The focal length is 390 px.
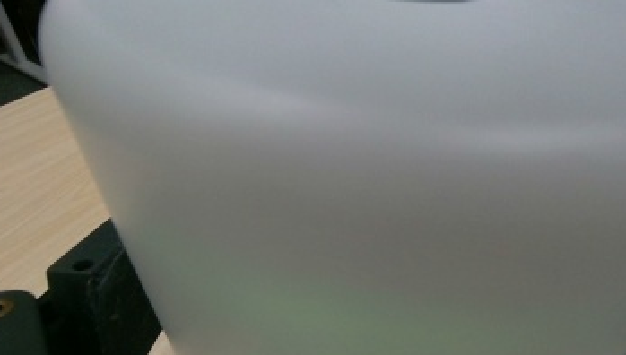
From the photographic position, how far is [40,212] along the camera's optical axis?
27.6cm

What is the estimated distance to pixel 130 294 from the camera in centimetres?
7.6

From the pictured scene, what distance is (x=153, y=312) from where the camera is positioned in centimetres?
8.3

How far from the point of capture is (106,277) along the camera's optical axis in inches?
2.74

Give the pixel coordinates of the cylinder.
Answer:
(393, 192)

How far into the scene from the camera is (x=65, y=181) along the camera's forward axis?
0.302 m

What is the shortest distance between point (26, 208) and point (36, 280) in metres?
0.071

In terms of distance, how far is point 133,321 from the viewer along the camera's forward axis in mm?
78

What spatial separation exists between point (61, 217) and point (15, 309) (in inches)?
9.55

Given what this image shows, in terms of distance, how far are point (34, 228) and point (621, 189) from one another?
316 mm

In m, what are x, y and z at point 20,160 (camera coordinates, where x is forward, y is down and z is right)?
(0.320, -0.014, -0.238)

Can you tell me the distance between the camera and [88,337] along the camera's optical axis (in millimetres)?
69

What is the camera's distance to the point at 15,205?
0.922 ft

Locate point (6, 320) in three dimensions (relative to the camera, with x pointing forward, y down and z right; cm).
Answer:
(6.3, 2.3, -5.0)

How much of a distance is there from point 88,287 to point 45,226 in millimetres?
247
